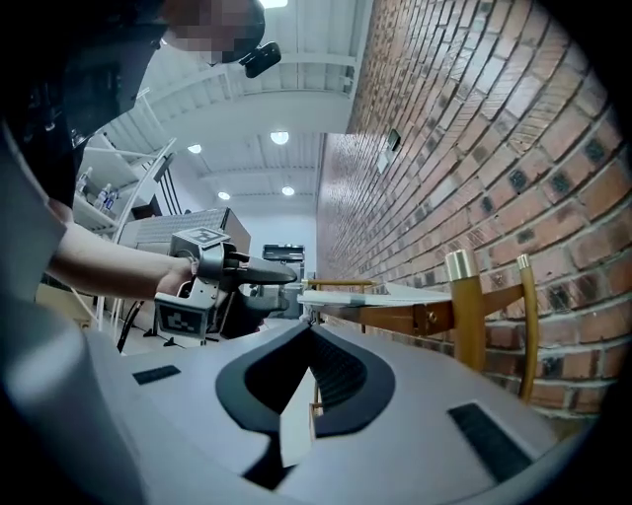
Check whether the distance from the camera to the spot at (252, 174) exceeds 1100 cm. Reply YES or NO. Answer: NO
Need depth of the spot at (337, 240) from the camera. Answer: 205 cm
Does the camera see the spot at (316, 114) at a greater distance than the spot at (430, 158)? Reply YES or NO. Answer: YES
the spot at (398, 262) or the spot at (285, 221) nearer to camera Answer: the spot at (398, 262)
